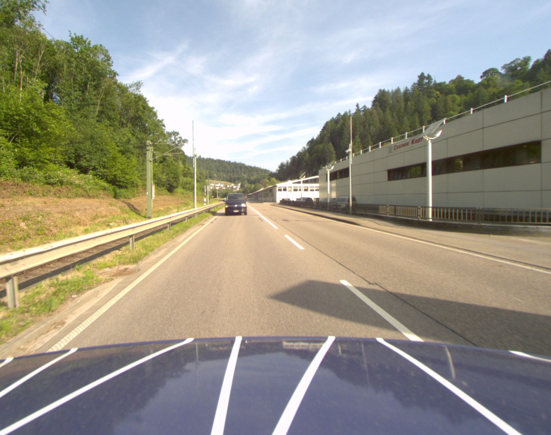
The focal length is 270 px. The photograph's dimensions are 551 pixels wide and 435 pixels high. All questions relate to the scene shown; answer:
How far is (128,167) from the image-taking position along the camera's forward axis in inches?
1229

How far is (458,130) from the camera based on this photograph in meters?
21.3

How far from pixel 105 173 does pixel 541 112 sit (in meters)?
34.6

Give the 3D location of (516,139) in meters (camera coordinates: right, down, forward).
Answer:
(13.57, -4.54, 17.50)

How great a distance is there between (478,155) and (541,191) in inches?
185

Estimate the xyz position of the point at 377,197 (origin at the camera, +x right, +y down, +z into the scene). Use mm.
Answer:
(11521, -2393, 33779)

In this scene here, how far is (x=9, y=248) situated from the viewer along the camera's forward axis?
36.0 feet

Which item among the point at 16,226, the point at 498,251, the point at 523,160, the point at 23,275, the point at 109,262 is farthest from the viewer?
the point at 523,160

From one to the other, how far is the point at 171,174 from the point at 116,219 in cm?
3164

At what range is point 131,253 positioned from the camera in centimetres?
714

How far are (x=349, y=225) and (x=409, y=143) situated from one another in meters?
16.6

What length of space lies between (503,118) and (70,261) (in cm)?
2286

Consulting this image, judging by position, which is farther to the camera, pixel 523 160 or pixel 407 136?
pixel 407 136

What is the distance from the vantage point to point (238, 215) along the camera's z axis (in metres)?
24.1

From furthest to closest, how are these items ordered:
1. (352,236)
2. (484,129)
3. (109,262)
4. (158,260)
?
1. (484,129)
2. (352,236)
3. (158,260)
4. (109,262)

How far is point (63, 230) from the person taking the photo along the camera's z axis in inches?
591

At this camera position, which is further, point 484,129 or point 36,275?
point 484,129

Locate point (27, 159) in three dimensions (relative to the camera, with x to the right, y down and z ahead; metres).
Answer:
(-17.17, -3.97, 16.59)

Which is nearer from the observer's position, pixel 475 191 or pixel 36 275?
pixel 36 275

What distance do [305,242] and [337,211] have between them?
13.5m

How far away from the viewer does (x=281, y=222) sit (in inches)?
668

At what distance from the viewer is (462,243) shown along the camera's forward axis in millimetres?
9578

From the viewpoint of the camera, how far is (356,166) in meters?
38.2
